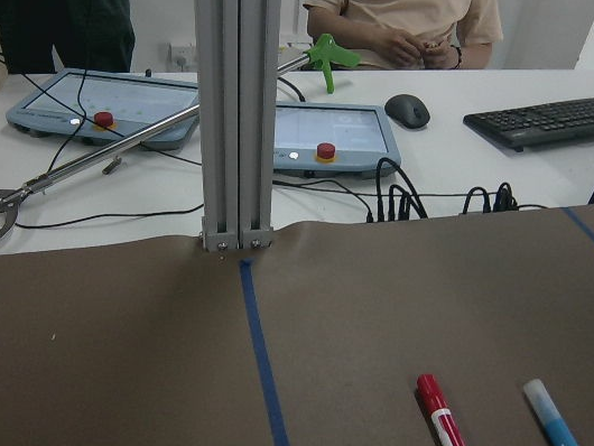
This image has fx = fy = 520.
What's farther from the viewpoint: the spot at <554, 91> or the spot at <389, 119>?
The spot at <554, 91>.

What's farther from the viewpoint: the spot at <322, 138> or the spot at <72, 21>?
The spot at <72, 21>.

What's farther from the viewpoint: the spot at <254, 42> or the spot at <59, 263>?
The spot at <59, 263>.

I'd like the distance from the camera to the spot at <399, 304>. Roughly is fine.
Roughly 48 cm.

